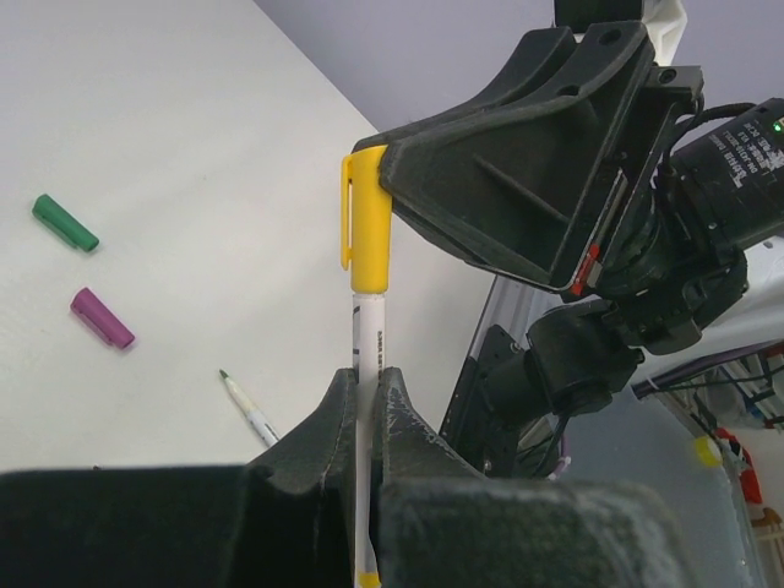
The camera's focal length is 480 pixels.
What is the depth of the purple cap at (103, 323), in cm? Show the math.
Actual span ~ 4.3 cm
Edges: (75, 295), (128, 348)
Span in pixels = sqrt((128 - 75)**2 + (348 - 295)**2) = 75 px
Distance = focal length * actual span / span in pixels = 480 * 4.3 / 75 = 27.5 cm
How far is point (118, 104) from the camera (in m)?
0.381
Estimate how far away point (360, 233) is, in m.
0.130
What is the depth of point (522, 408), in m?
0.446
